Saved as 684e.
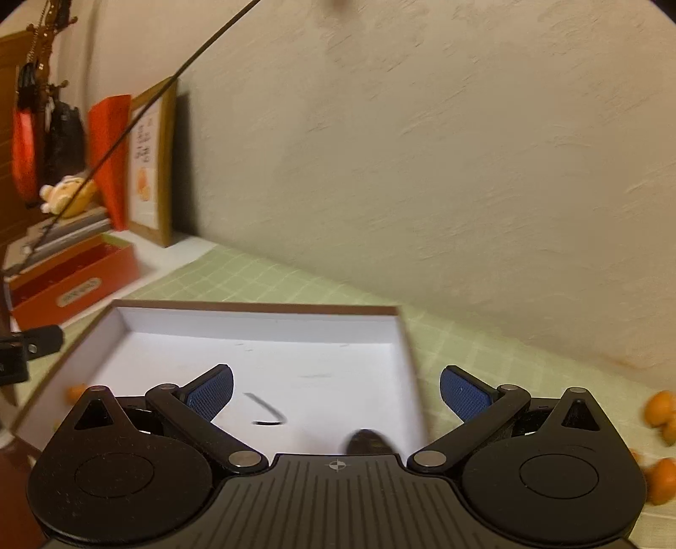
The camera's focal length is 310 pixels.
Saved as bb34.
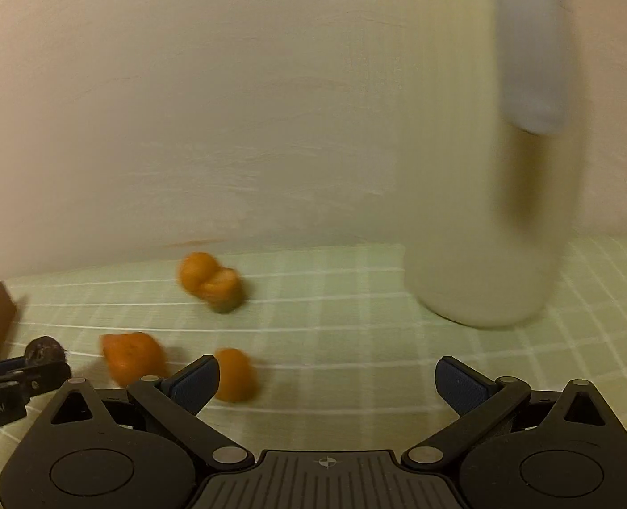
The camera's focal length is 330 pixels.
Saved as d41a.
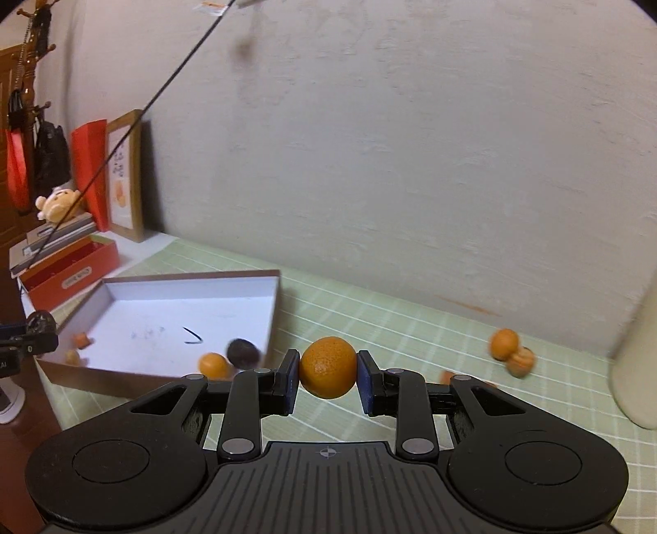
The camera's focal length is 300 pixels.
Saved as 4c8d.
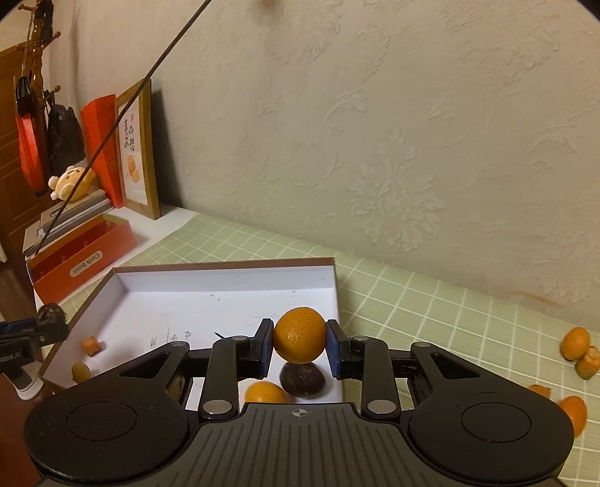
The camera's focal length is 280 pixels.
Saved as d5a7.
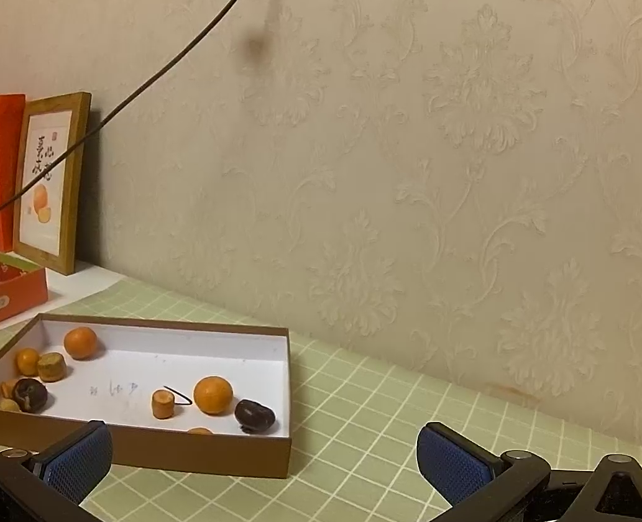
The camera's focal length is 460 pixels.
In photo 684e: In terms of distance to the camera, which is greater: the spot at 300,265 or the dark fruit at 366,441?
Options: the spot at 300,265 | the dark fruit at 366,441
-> the spot at 300,265
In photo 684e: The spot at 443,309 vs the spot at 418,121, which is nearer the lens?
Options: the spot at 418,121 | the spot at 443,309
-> the spot at 418,121
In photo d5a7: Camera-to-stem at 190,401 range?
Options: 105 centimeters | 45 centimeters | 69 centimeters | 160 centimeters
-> 45 centimeters
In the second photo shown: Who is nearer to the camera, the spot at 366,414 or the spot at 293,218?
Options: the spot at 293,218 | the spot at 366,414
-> the spot at 366,414
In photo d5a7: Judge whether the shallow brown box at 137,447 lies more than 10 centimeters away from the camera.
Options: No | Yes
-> Yes
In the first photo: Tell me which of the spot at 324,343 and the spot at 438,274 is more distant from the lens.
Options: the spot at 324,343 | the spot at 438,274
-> the spot at 438,274
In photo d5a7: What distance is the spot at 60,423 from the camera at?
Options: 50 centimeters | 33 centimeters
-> 33 centimeters
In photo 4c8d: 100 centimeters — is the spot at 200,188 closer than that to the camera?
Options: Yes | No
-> Yes
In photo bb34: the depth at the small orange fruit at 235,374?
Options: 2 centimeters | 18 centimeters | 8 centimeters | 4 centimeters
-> 18 centimeters
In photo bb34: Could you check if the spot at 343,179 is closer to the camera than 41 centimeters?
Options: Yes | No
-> Yes
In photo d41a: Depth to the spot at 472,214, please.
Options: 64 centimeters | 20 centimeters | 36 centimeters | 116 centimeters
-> 36 centimeters
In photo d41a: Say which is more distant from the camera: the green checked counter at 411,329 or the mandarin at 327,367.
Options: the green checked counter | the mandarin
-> the green checked counter
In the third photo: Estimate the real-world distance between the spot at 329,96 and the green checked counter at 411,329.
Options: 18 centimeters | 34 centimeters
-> 34 centimeters
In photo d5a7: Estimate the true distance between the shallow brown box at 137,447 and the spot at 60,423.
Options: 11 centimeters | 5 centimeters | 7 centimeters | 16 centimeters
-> 7 centimeters
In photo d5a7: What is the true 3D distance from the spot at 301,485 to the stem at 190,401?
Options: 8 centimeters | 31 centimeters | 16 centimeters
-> 16 centimeters
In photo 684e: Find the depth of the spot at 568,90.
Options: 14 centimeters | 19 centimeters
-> 19 centimeters
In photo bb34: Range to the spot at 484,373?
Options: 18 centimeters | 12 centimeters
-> 18 centimeters
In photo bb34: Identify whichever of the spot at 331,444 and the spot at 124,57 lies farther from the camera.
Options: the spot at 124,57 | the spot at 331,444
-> the spot at 124,57
